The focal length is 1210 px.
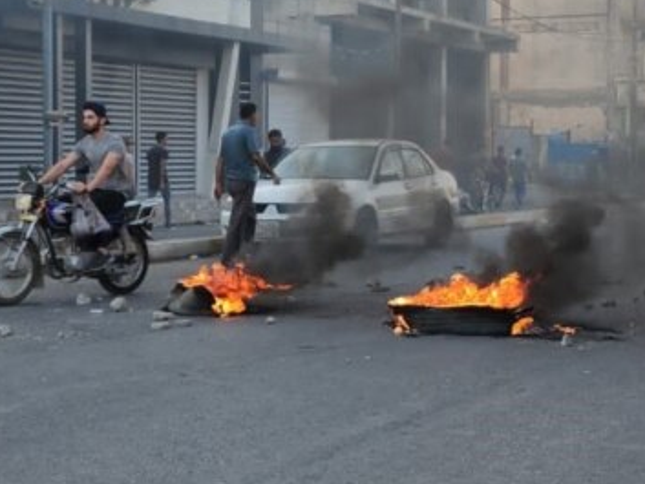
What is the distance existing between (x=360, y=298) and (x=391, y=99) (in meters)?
11.3

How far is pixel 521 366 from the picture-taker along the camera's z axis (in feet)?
23.2

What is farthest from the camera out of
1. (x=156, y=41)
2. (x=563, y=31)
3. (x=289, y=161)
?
(x=563, y=31)

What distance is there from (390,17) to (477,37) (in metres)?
6.39

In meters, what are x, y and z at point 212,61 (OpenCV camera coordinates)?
(-2.61, -4.31, 28.51)

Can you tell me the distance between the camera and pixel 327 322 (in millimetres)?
8918

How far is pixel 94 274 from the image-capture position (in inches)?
399

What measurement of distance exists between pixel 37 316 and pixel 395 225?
719 cm

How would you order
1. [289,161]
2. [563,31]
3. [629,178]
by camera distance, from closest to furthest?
[629,178], [289,161], [563,31]

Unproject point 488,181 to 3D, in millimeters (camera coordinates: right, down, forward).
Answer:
(3683, -1351, 27139)

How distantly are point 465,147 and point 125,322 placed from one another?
1843 cm

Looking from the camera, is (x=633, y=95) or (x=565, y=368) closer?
(x=565, y=368)

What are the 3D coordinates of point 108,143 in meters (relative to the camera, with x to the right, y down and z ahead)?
(-1.81, -0.84, 10.13)

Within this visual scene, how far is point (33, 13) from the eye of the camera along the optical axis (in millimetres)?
21693

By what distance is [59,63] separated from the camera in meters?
19.4

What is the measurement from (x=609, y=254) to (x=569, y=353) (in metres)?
2.80

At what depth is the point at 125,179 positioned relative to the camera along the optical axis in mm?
10256

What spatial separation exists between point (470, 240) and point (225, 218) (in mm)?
3442

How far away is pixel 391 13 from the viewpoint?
3199 cm

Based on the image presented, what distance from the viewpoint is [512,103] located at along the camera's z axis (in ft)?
150

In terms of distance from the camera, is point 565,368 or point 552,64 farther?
point 552,64

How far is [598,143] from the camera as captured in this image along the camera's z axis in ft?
65.7
